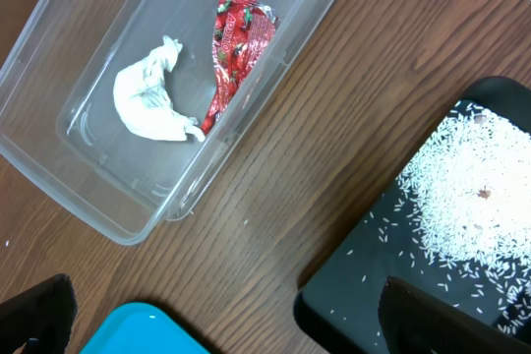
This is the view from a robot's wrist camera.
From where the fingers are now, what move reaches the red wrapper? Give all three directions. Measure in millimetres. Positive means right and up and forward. +17, +81, +250
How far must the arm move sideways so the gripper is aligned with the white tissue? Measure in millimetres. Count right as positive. -72
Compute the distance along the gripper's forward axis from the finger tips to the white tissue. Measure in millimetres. 232
